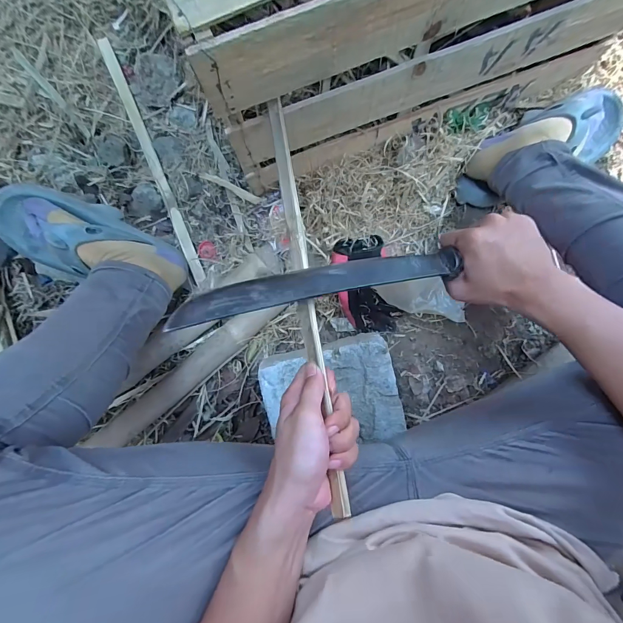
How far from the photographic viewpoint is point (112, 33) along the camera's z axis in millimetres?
643

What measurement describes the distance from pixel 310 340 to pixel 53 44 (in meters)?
0.76

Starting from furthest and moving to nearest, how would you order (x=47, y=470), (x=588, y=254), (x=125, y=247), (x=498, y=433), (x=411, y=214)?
(x=411, y=214)
(x=125, y=247)
(x=588, y=254)
(x=498, y=433)
(x=47, y=470)

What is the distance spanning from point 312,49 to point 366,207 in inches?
10.74

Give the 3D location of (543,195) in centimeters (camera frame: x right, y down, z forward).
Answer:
(32.2, -16.1, 47.8)

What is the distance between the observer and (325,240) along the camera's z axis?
55.7 centimetres

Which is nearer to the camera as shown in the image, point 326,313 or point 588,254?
point 588,254

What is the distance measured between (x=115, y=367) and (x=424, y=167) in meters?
0.52

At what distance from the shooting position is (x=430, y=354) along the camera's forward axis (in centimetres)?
60.1

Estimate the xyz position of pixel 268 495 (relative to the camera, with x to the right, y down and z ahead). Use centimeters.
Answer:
(-3.4, 14.6, 27.4)

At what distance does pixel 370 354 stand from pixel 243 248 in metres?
0.29

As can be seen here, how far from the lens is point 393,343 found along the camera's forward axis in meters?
0.60

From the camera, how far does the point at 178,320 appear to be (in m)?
0.30

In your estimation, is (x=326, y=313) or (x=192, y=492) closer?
(x=192, y=492)

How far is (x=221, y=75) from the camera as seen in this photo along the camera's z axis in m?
0.32

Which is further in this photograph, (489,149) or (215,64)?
(489,149)

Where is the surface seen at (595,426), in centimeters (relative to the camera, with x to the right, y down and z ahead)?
(26.5, 10.8, 32.2)

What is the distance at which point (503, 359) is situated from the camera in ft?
1.94

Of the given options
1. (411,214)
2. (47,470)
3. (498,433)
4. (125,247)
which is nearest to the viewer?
(47,470)

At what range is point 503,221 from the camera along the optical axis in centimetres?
34.4

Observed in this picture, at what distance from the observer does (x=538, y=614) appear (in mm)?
205

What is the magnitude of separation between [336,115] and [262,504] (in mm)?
446
